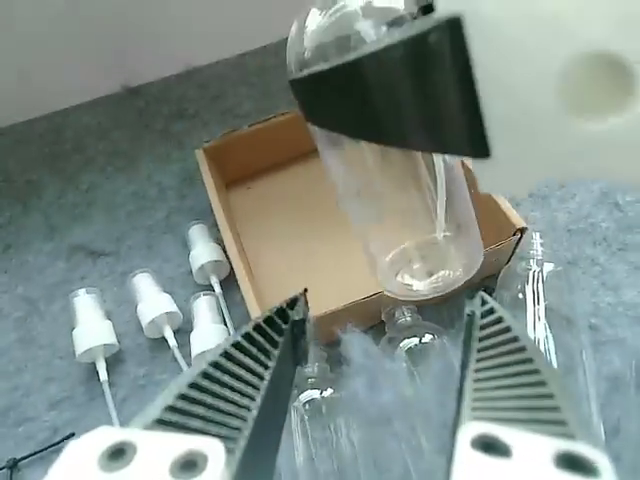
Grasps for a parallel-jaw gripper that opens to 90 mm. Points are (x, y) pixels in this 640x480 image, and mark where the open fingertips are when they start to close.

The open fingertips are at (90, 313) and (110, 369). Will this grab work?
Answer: No

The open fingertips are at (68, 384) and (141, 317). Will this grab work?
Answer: No

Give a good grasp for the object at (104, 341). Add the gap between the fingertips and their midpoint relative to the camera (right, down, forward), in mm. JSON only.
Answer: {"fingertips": [[95, 405], [104, 283]], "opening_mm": 80, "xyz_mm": [-132, 60, 272]}

